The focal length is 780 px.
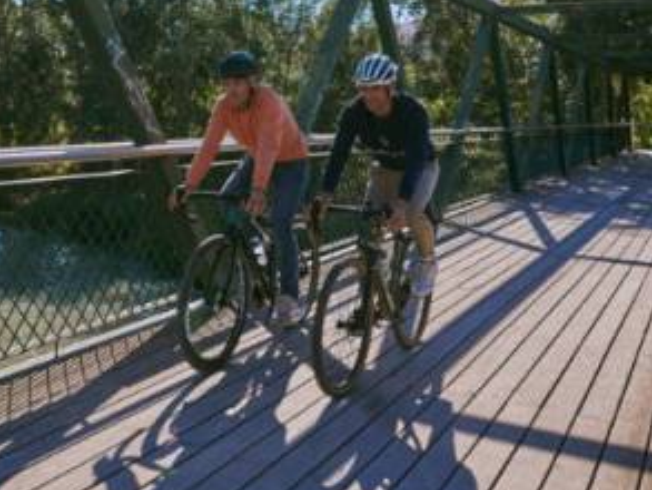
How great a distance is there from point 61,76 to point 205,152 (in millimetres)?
17428

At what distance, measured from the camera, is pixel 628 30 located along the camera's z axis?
21286 mm

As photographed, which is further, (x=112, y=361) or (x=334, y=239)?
(x=334, y=239)

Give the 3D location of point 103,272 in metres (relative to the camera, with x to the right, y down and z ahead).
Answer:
(-1.43, 0.17, 4.90)

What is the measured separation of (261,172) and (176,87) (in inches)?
698

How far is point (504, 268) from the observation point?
713cm

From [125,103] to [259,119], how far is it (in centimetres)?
88

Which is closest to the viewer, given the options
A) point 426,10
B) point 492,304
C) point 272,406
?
point 272,406

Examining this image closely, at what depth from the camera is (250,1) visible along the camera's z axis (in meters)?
25.3

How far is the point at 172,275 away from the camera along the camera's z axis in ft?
17.6

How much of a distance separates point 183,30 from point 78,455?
63.3 ft

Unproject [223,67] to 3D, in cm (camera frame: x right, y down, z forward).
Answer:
(-53, -91, 389)

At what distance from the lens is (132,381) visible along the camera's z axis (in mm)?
4015

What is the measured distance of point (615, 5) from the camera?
11.6 meters

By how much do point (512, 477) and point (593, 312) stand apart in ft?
9.25

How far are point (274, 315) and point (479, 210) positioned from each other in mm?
6471

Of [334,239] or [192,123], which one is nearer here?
[334,239]

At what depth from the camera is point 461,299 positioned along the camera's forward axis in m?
5.95

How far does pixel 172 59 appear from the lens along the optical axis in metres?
20.7

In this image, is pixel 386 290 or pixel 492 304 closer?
pixel 386 290

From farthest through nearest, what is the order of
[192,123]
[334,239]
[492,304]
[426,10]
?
[426,10]
[192,123]
[334,239]
[492,304]

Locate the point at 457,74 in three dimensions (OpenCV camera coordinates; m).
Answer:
(4.51, -6.13, 28.03)
